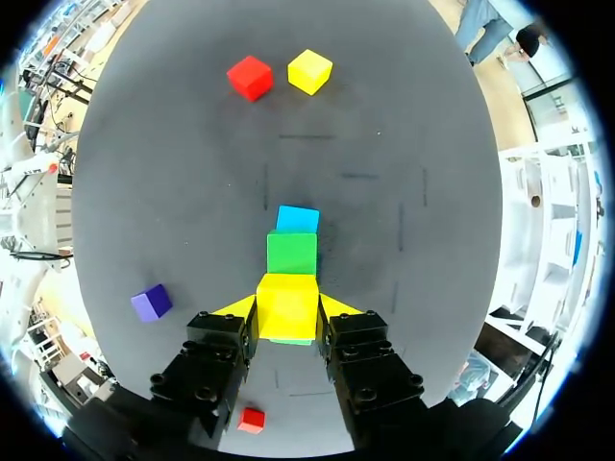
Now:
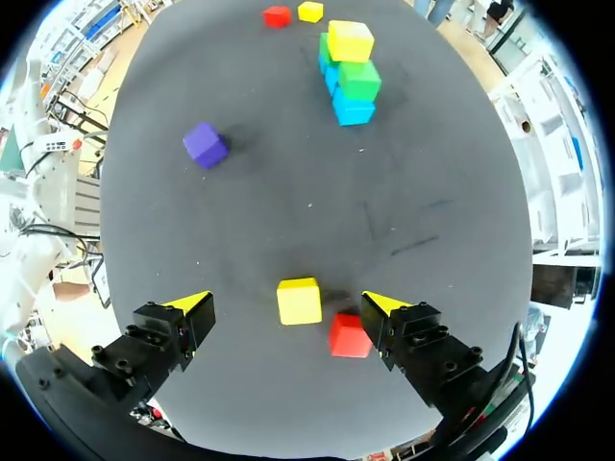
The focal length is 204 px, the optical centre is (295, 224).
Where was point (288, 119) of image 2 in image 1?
[222, 296]
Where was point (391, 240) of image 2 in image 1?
[291, 390]
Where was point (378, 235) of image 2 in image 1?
[281, 387]
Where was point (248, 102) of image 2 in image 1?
[185, 257]
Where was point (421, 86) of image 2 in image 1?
[407, 257]
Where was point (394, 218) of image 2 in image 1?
[298, 381]
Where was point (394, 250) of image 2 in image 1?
[292, 394]
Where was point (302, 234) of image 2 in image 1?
hidden
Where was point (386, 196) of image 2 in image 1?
[296, 370]
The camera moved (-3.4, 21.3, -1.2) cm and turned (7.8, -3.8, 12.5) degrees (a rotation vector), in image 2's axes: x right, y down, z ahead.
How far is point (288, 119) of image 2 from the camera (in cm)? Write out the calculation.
In image 1: (222, 296)
Lens distortion: too large to triangulate
Depth ≈ 18.6 cm
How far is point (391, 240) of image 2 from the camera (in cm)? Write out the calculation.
In image 1: (291, 390)
Lens distortion: too large to triangulate
Depth ≈ 17.3 cm
